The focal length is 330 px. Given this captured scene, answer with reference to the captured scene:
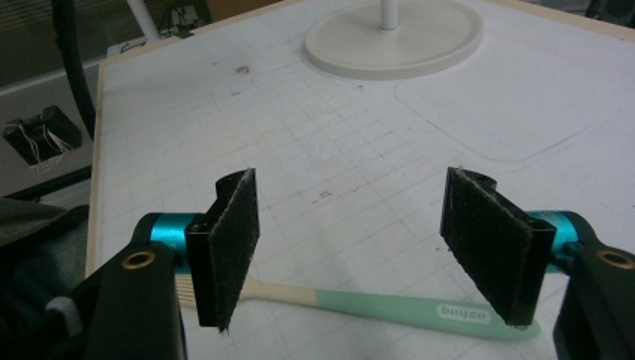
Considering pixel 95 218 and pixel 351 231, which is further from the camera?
pixel 95 218

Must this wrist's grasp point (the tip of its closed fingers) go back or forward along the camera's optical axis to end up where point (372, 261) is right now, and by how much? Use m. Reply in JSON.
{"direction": "forward", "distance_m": 0.077}

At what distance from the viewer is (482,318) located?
151 mm

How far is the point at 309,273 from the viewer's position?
190mm

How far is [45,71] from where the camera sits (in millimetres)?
2260

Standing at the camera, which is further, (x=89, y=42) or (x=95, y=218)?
(x=89, y=42)

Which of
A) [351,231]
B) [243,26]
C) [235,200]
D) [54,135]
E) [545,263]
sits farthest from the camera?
[54,135]

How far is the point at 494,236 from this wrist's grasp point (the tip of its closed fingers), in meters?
0.05

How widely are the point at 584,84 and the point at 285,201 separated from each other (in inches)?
10.66

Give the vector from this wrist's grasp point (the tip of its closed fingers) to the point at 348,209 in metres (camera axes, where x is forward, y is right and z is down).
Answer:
(0.107, 0.012, 0.012)

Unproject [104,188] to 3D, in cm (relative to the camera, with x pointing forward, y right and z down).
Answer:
(27.6, -18.2, 0.7)

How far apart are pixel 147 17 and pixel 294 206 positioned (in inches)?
75.35

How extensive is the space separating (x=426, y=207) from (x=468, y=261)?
122mm

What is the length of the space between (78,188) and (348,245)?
149.4 cm

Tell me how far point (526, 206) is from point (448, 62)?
0.592ft

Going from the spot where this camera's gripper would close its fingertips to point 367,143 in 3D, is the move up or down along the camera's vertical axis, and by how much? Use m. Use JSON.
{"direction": "up", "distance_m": 0.038}

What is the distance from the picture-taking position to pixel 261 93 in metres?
0.35

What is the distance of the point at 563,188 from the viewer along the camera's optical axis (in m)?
0.20

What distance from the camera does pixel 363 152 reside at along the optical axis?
0.26 metres

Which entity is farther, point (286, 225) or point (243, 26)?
point (243, 26)

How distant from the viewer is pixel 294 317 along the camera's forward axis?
17.3 centimetres

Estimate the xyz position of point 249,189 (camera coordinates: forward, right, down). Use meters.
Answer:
(0.107, -0.022, 0.003)

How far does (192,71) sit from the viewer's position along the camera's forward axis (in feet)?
1.36

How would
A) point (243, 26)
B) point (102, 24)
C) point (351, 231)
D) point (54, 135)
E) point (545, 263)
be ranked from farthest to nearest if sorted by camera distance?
point (102, 24) → point (54, 135) → point (243, 26) → point (351, 231) → point (545, 263)

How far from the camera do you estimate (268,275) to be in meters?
0.19

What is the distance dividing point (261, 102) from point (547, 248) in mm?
301

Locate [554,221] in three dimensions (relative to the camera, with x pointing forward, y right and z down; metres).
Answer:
(0.075, 0.055, 0.010)
